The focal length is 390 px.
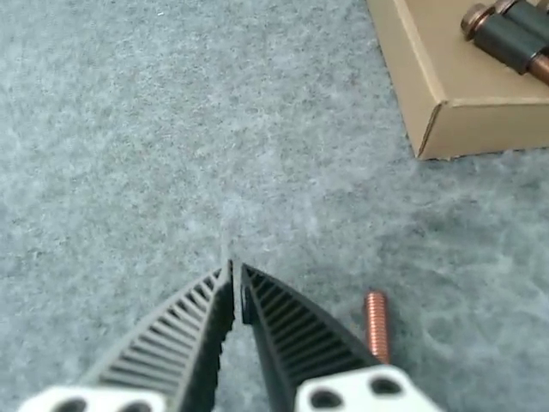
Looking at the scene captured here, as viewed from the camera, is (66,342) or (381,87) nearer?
(66,342)

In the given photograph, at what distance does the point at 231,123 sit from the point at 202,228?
6.2 centimetres

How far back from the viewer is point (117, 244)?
177 millimetres

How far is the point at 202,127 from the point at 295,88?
0.057 meters

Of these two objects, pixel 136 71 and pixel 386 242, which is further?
pixel 136 71

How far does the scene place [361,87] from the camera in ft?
0.699

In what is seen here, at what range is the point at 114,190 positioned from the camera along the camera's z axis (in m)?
0.191

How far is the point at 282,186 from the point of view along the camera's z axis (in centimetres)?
18.8

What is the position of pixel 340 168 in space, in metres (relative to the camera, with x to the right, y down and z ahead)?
(0.033, -0.019, 0.190)

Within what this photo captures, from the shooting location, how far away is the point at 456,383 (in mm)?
146

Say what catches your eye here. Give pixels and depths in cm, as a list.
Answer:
- copper bolt (376,325): 15.1 cm

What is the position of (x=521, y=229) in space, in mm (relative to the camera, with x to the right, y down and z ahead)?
(108, 10, 170)

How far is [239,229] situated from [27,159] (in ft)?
0.399

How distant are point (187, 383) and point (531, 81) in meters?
0.226

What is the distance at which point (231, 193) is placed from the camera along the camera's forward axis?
0.187m

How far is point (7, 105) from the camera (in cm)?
22.4

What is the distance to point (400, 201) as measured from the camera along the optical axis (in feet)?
0.591
